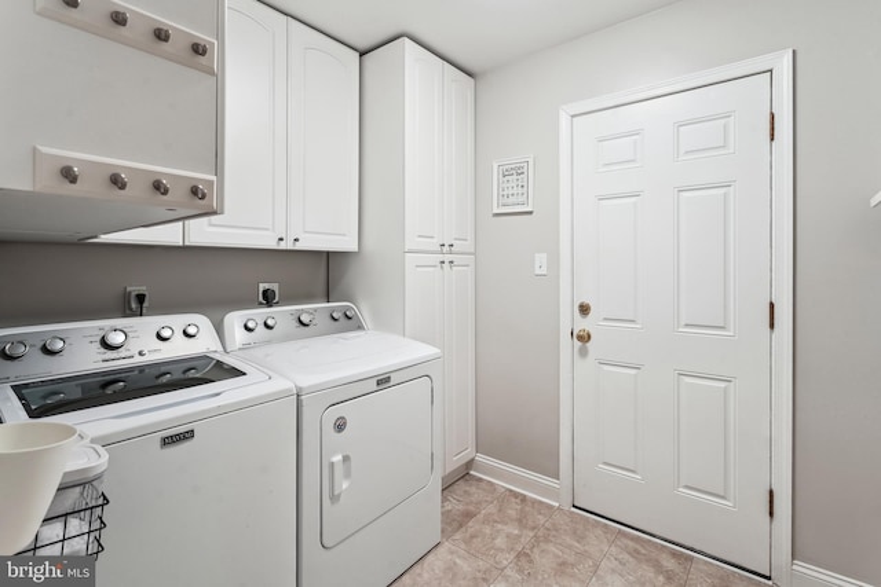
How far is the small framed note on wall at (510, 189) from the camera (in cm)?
239.6
